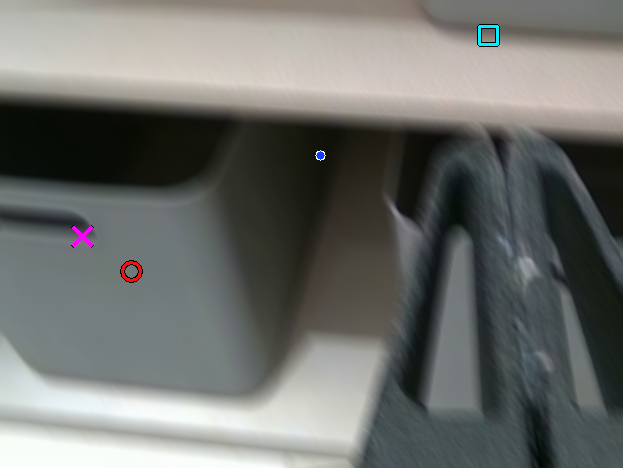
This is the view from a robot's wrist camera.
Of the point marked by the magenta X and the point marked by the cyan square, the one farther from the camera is the point marked by the magenta X.
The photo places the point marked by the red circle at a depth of 65 centimetres.
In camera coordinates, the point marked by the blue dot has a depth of 89 centimetres.
